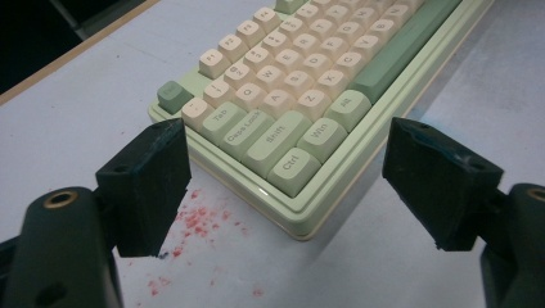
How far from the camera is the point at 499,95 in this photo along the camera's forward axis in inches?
6.35

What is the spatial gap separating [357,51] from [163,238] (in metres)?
0.154

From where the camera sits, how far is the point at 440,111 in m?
0.166

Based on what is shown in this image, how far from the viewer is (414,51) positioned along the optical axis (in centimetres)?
16.9

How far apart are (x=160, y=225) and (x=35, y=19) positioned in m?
1.694

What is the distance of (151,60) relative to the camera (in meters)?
0.300

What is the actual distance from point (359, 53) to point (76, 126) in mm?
255

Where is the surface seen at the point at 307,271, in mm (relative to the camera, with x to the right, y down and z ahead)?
(16, 55, 131)

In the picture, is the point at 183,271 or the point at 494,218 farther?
the point at 183,271

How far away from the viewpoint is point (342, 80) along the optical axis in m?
0.161

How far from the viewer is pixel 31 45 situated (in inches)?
51.40

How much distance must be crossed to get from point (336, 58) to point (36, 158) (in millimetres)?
264

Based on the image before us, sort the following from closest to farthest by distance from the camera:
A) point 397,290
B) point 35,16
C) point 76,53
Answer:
1. point 397,290
2. point 76,53
3. point 35,16

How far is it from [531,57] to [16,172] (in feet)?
1.294

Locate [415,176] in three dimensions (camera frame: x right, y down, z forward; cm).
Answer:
(4.6, 0.7, 8.9)

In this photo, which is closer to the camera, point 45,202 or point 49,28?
point 45,202

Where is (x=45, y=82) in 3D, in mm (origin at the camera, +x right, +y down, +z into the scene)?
(-275, -87, 335)

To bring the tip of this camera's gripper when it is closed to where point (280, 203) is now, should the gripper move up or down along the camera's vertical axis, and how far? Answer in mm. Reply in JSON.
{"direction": "down", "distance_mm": 28}

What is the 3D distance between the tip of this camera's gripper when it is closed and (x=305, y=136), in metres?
0.038

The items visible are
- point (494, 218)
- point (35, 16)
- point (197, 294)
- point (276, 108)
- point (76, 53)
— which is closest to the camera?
point (494, 218)

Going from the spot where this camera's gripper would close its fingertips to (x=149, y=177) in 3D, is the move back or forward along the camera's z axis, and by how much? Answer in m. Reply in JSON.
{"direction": "back", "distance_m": 0.029}

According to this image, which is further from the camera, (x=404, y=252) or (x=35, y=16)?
(x=35, y=16)

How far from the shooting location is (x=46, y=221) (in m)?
0.063

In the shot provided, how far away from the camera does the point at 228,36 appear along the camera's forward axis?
0.204 meters

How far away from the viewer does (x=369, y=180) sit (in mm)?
151

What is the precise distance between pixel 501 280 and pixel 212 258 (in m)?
0.122

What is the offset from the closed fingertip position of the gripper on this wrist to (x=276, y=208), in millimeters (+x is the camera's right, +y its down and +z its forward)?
(-3, 30, 25)
